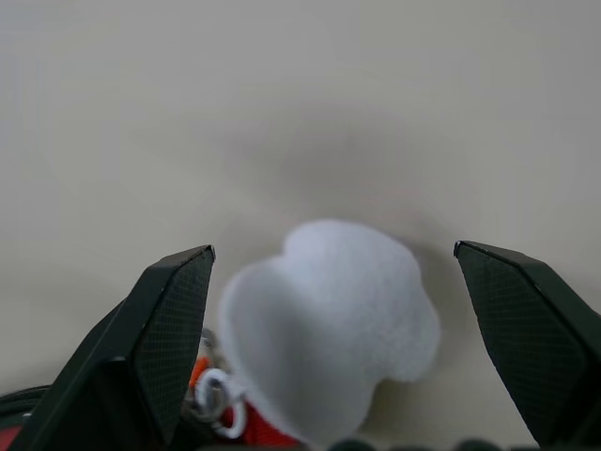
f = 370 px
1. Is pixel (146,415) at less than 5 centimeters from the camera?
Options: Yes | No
No
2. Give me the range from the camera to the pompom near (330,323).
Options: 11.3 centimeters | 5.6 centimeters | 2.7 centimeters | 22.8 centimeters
11.3 centimeters
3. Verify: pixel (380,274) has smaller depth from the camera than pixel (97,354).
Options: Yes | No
No
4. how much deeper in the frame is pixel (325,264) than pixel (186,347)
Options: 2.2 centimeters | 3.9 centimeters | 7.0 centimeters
3.9 centimeters
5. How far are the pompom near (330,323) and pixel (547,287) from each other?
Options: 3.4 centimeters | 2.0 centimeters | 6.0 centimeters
6.0 centimeters
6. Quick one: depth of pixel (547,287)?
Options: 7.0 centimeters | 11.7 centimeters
7.0 centimeters
